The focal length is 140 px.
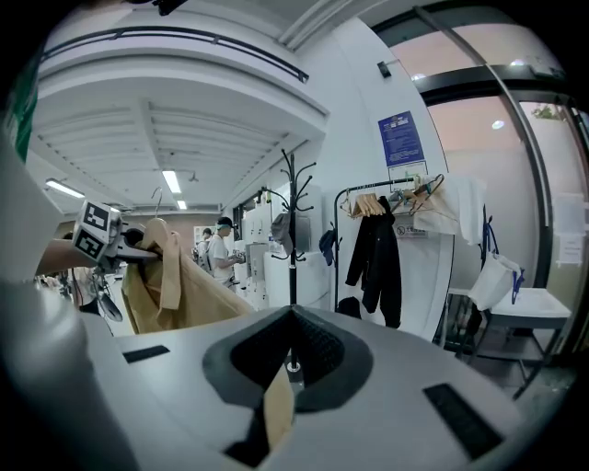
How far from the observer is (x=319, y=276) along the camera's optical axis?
4.409 ft

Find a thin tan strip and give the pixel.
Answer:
(277, 405)

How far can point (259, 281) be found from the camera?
4.912ft

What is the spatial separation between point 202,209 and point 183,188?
165.0 centimetres

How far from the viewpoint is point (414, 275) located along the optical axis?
837mm

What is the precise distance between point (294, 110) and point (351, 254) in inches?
60.05

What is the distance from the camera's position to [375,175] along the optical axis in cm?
102.6

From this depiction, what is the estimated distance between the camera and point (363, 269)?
3.695 ft

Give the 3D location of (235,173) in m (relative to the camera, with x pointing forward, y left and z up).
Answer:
(2.874, 1.350, 1.437)

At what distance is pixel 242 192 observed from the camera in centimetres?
345.8

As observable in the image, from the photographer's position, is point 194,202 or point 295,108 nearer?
point 295,108

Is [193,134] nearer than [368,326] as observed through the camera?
No

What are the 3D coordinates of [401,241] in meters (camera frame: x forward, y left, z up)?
(0.921, -0.830, -0.040)

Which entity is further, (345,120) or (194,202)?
(194,202)

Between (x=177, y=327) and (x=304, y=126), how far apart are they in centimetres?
177.4

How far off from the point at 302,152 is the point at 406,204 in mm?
1457

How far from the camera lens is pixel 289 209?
88.6cm

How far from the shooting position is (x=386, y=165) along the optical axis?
3.054 feet
